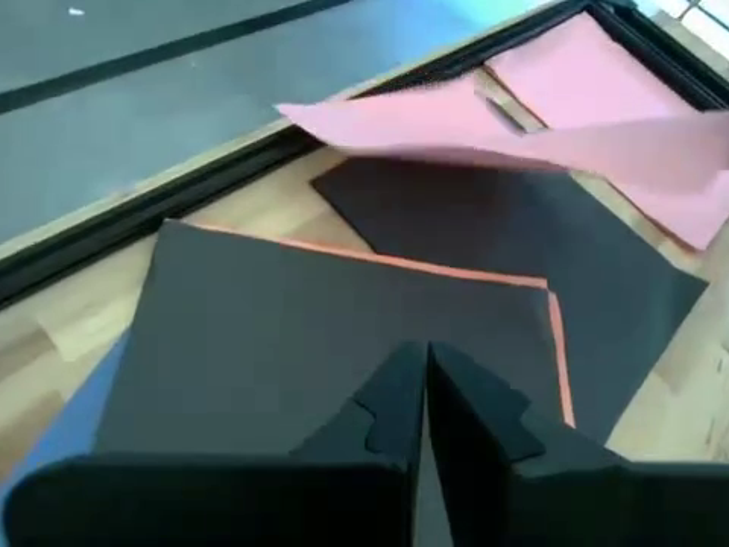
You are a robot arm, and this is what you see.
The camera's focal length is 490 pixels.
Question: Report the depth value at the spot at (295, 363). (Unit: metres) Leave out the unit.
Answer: 0.332

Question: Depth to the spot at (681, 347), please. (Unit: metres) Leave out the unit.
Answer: 0.424

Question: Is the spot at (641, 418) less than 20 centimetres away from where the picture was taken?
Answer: no

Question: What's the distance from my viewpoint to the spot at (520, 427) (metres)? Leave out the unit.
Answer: 0.065

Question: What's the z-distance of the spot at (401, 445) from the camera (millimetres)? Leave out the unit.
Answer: 61

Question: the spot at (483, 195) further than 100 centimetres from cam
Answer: no

